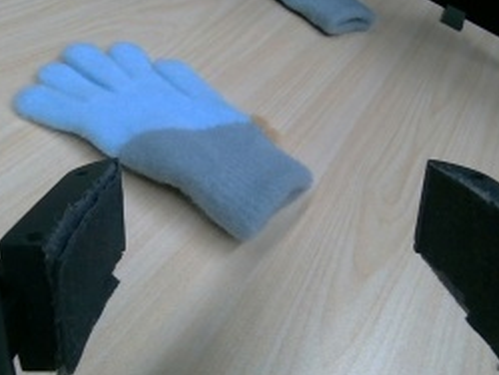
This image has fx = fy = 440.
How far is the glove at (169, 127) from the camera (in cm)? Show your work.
True size ≈ 13.3 cm
Endpoints: (54, 62), (293, 197)
Size in the image = √((293 − 54)² + (197 − 62)²) = 274 px
Depth = focal length × true size ÷ size in the image = 440 × 13.3 ÷ 274 = 21.4 cm
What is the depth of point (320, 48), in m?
0.307
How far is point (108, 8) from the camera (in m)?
0.266
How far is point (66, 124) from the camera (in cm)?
18.8
